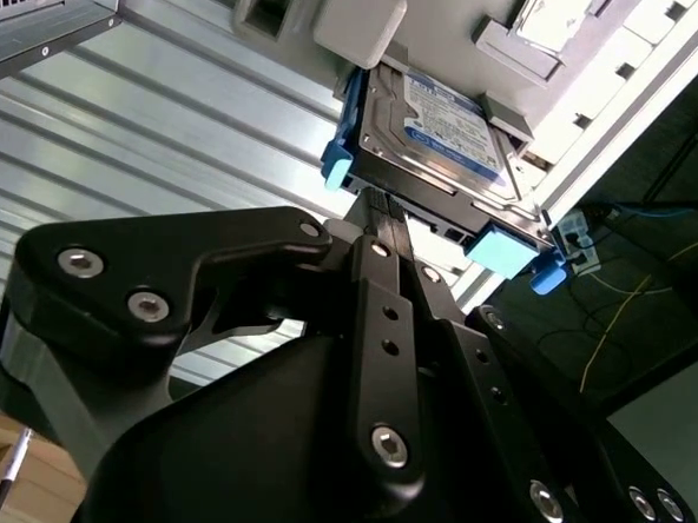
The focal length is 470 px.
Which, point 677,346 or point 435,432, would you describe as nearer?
point 435,432

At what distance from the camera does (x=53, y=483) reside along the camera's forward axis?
932 millimetres

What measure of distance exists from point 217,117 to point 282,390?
0.314 metres

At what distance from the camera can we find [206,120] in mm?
350

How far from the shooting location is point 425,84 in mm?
286

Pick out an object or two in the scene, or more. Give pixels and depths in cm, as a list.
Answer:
- flat rectangular silver-metal disk (440, 119): 25.2 cm

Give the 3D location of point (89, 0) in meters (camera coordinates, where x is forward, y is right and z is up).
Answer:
(0.286, -0.163, 0.164)

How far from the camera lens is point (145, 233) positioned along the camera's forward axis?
0.278 feet

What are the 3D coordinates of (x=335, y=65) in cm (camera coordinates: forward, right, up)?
(31.2, -0.9, 13.3)

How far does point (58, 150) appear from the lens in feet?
1.235

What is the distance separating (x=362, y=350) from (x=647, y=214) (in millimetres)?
1297

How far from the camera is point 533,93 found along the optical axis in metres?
0.310

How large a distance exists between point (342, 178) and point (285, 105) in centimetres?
17.6

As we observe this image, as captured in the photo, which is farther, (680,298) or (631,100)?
(680,298)

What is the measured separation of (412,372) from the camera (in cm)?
8.2

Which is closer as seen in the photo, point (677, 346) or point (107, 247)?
point (107, 247)

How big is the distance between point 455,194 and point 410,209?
20 millimetres

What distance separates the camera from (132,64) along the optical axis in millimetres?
327
